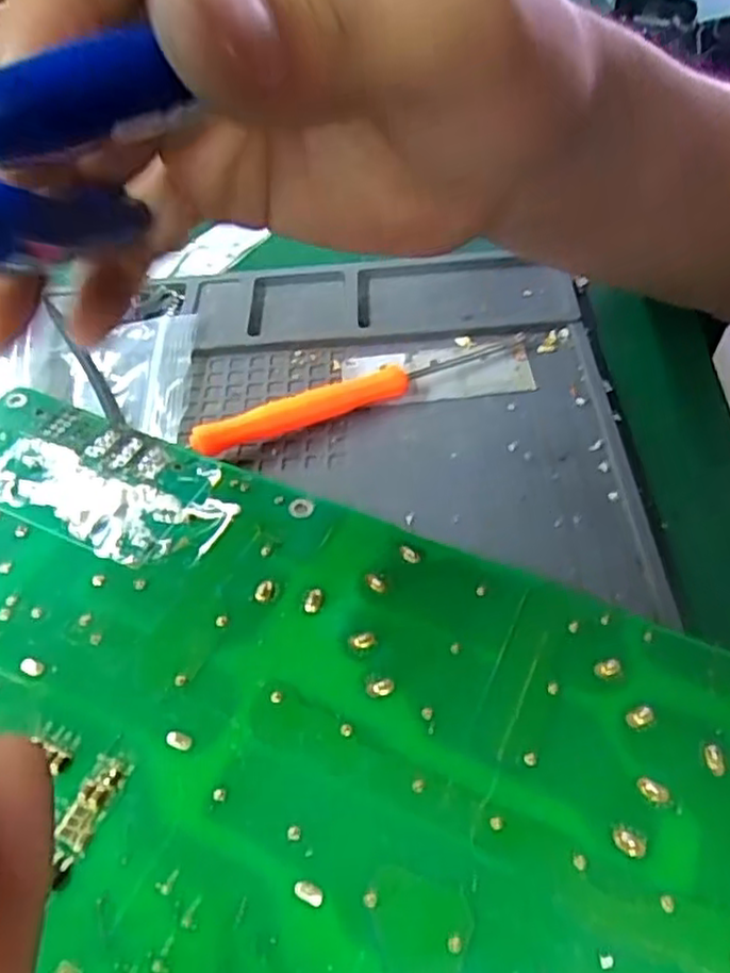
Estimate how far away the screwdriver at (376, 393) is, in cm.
26.8
